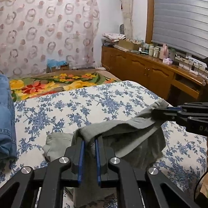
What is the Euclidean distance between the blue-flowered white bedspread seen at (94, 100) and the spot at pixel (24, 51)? approximately 1.78 meters
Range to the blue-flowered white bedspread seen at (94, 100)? approximately 0.41 meters
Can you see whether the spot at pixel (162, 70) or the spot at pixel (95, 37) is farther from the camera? the spot at pixel (95, 37)
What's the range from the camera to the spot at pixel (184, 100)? approximately 1.26 meters
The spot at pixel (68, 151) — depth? approximately 0.08 meters
